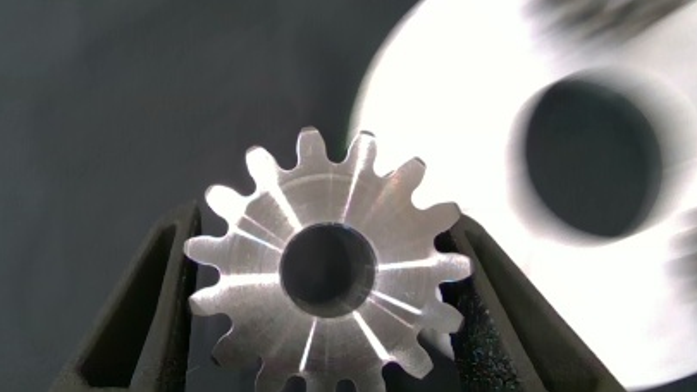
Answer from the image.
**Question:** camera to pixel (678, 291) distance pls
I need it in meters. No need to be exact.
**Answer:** ~0.18 m

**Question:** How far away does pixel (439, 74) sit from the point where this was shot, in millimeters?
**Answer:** ~181 mm

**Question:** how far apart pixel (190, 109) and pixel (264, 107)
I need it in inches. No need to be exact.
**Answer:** ~1 in

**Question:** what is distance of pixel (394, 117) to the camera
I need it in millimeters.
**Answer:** ~179 mm

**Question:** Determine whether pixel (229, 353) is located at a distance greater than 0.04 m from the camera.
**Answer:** yes

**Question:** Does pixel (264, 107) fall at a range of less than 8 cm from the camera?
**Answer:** no

